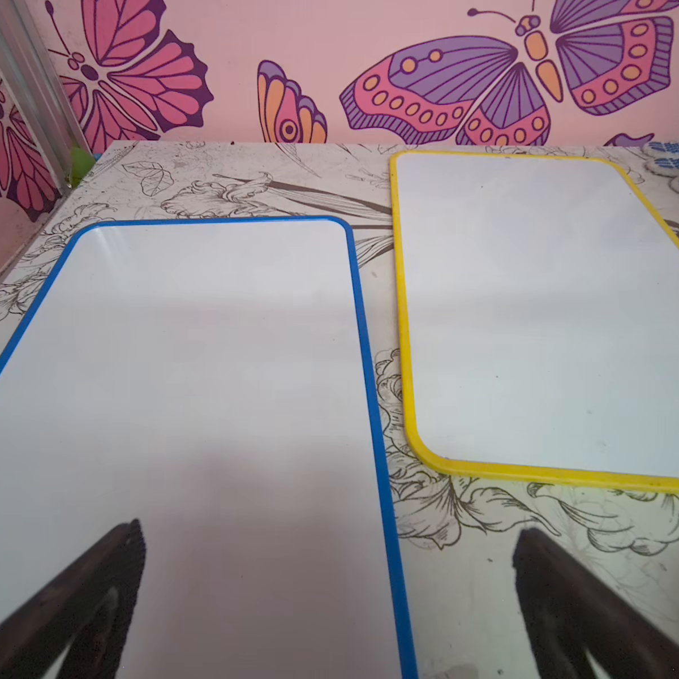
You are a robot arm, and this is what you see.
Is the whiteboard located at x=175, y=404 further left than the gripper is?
Yes.
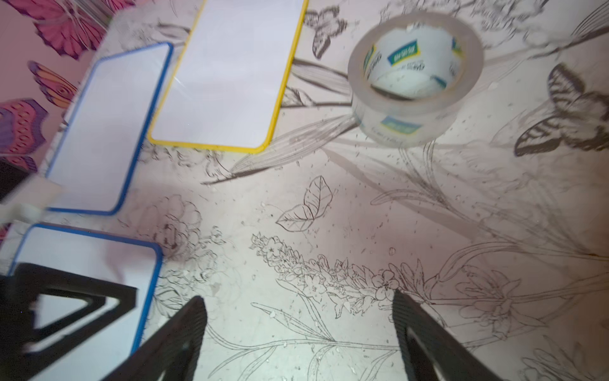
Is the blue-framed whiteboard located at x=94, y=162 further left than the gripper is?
Yes.
